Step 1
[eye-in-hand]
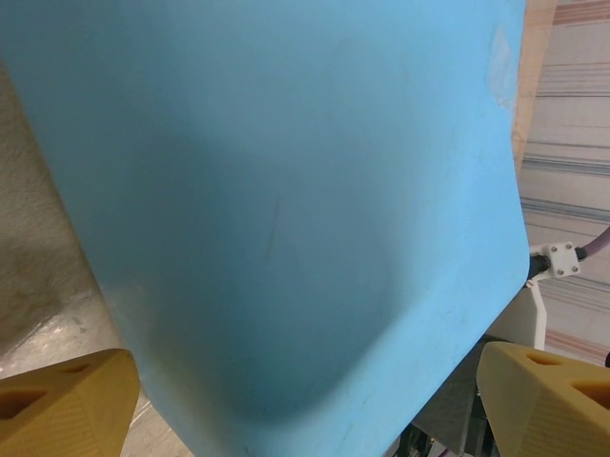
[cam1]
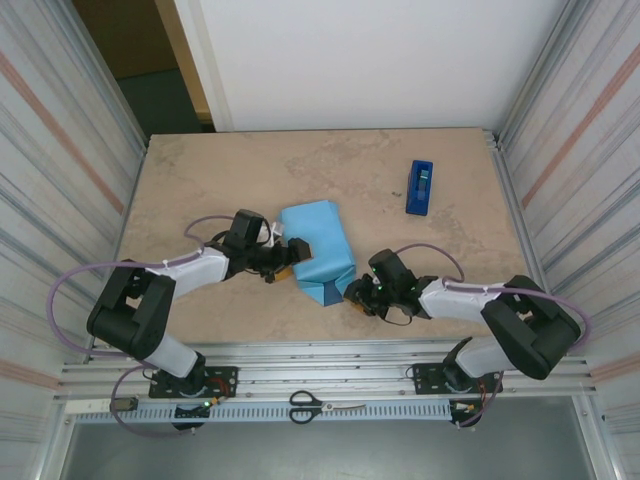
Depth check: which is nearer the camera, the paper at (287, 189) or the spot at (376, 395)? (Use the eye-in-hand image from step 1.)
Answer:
The paper at (287, 189)
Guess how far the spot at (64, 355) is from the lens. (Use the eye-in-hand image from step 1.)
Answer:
Around 10.7 cm
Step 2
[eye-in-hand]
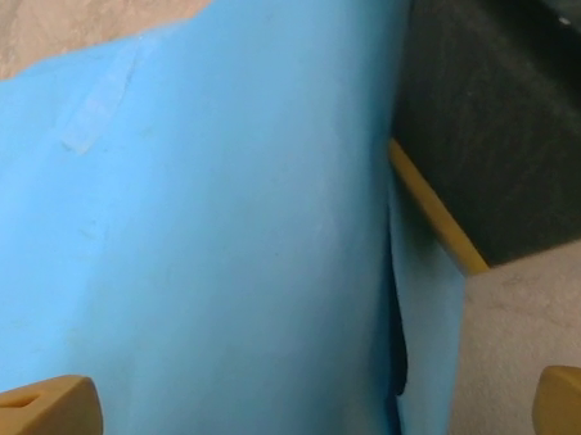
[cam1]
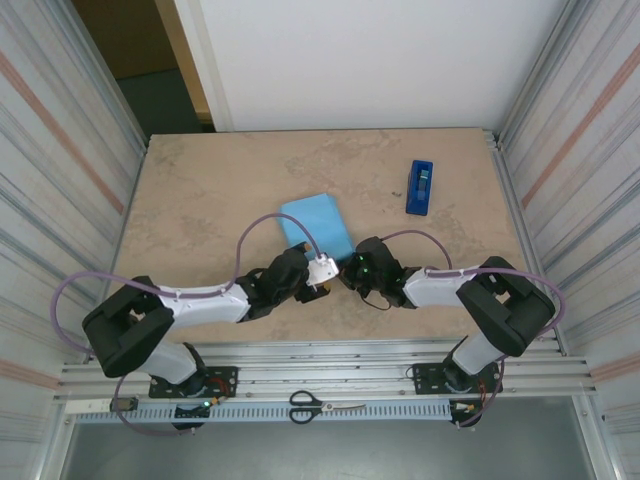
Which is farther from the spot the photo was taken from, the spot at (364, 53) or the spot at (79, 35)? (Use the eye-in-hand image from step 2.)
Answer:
The spot at (79, 35)
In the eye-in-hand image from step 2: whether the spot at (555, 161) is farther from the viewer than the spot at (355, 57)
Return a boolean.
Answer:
False
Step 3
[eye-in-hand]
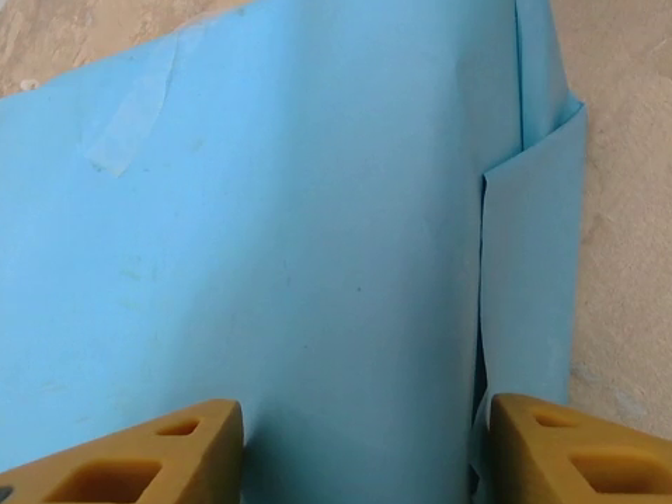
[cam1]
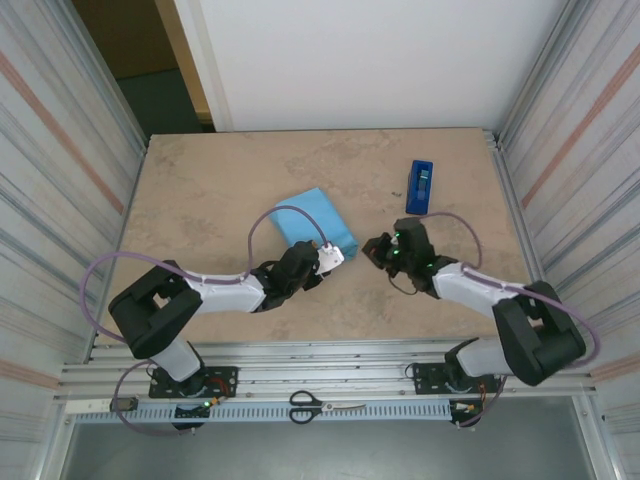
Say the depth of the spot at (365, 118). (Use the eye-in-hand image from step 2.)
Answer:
Around 11.2 cm
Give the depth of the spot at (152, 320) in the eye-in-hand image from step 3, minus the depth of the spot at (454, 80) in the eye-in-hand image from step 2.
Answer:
3.0 cm
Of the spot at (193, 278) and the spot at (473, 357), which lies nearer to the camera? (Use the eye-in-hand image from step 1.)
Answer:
The spot at (193, 278)
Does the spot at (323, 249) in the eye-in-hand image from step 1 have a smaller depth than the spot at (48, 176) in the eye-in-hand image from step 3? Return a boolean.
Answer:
True
